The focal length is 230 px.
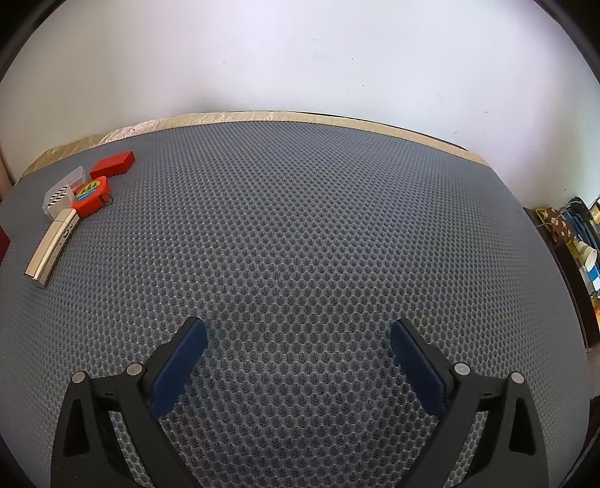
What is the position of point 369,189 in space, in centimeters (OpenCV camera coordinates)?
(7.0, -6.3, 21.2)

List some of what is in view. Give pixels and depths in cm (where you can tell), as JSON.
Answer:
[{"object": "grey mat", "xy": [319, 233], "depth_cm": 17.6}, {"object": "tape measure", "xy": [90, 192]}]

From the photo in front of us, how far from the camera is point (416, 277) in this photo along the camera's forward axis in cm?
15.5

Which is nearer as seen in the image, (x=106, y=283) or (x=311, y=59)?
(x=106, y=283)

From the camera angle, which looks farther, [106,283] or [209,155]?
[209,155]

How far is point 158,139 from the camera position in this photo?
10.61 inches

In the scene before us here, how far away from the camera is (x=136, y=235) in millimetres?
160

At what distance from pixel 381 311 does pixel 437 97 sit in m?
0.405

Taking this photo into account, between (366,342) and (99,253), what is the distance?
0.222m

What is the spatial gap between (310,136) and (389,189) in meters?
0.129

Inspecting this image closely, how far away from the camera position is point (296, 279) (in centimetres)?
15.0

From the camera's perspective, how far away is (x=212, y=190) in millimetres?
196

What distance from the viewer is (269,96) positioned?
31.0 centimetres

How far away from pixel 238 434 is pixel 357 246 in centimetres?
14.7

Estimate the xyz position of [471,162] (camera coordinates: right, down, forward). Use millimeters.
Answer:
(320, -167, 309)

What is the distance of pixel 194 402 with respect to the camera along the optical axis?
0.317ft

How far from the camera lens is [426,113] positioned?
31.7cm

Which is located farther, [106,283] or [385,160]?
[385,160]
